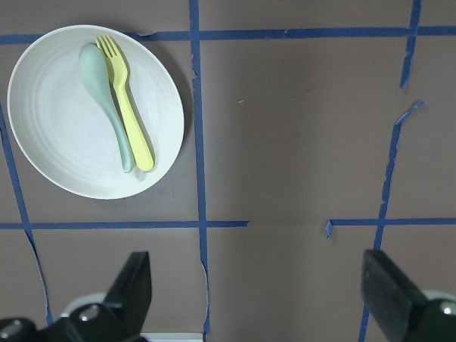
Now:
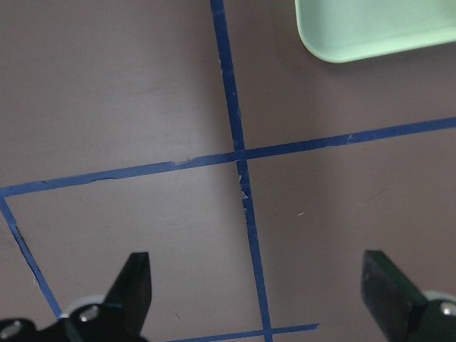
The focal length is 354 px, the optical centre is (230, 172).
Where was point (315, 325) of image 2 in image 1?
[246, 223]
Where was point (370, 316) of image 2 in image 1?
[294, 220]
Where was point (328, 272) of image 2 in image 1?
[260, 165]
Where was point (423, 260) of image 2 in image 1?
[342, 165]
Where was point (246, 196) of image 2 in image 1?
[195, 75]
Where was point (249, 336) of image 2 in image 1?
[186, 227]
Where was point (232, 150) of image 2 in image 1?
[188, 29]
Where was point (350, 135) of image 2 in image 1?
[285, 30]
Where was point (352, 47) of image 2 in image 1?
out of view
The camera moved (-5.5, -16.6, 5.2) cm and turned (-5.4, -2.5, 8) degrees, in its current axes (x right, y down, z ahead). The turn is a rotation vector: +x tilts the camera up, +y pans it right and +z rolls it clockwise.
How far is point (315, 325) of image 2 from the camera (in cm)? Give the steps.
In image 1: (246, 223)
Lens distortion: small
Without the rotation = (246, 223) rotated by (5.4, 2.5, -8) degrees = (266, 186)
Disparity in y = 186 − 325 = -139 px
Pixels from centre = 186 − 172 = 14 px
Depth = (focal length × move down − pixels from centre × move ahead) ÷ disparity = (354 × (-16.6) − 14 × 5.2) ÷ (-139) = (-5876.4 − 72.8) ÷ (-139) = -5949.2 ÷ (-139) = 42.8 cm
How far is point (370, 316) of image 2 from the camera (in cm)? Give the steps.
In image 1: (294, 220)
Lens distortion: small
Without the rotation = (294, 220) rotated by (5.4, 2.5, -8) degrees = (313, 176)
Disparity in y = 176 − 316 = -140 px
Pixels from centre = 176 − 172 = 4 px
Depth = (focal length × move down − pixels from centre × move ahead) ÷ disparity = (354 × (-16.6) − 4 × 5.2) ÷ (-140) = (-5876.4 − 20.8) ÷ (-140) = -5897.2 ÷ (-140) = 42.1 cm
